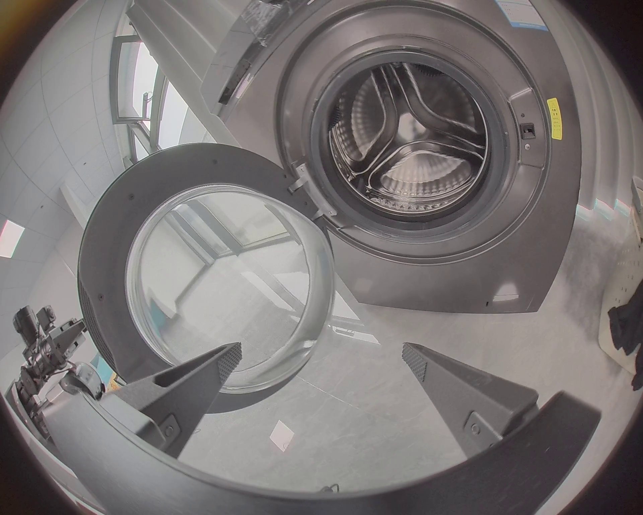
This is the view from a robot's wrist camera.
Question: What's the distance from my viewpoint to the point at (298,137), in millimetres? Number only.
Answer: 279

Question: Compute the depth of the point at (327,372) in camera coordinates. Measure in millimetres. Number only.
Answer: 537

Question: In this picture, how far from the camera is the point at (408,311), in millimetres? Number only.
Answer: 538

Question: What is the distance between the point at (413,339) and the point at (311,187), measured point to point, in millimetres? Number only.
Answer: 508

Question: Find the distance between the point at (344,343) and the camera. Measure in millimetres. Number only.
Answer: 588

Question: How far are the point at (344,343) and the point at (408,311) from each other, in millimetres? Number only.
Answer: 252

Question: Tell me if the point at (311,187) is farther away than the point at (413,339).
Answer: No

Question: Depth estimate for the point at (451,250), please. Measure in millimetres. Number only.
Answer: 299

